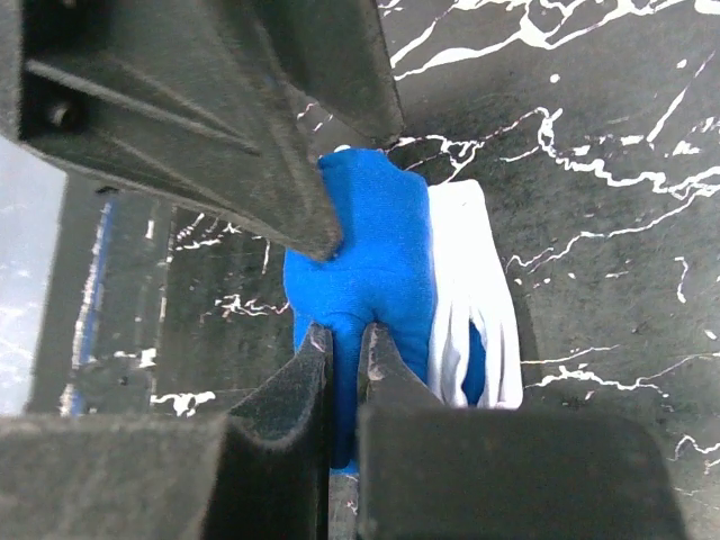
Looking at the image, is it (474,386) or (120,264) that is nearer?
(474,386)

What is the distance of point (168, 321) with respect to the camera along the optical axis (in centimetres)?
25.5

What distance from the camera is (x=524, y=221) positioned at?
164mm

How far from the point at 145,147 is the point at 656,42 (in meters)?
0.161

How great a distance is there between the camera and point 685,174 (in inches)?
5.53

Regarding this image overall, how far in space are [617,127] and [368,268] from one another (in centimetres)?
9.5

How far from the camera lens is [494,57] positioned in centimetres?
18.9

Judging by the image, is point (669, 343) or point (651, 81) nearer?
point (669, 343)

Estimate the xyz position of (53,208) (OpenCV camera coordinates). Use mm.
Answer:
(-226, -45, 366)

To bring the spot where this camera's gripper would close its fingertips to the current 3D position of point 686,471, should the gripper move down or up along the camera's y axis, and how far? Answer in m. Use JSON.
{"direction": "down", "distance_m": 0.033}

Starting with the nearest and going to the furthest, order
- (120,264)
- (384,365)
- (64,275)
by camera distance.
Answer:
(384,365) → (120,264) → (64,275)

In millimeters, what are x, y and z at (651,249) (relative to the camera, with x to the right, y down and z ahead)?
(86, -6, 140)

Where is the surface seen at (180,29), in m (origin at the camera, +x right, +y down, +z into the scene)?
(-0.037, -0.050, 0.103)

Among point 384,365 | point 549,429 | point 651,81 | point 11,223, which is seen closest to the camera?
point 549,429

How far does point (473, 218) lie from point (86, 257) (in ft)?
0.867

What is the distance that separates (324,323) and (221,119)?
58mm

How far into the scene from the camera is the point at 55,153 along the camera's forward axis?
11.6cm

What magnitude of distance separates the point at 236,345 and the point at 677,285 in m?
0.174

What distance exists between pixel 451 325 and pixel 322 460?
0.087 m

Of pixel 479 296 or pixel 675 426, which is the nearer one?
pixel 675 426

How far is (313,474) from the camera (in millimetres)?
67

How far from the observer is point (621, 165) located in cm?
15.1

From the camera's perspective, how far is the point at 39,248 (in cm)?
36.1

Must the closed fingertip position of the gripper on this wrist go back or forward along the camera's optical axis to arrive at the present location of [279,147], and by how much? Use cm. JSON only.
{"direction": "back", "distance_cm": 3.4}

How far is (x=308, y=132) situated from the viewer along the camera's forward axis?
23.6 centimetres

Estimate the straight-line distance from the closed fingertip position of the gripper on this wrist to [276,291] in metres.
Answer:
0.079

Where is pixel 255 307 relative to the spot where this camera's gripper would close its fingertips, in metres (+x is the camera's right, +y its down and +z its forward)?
(-0.045, -0.002, 0.074)
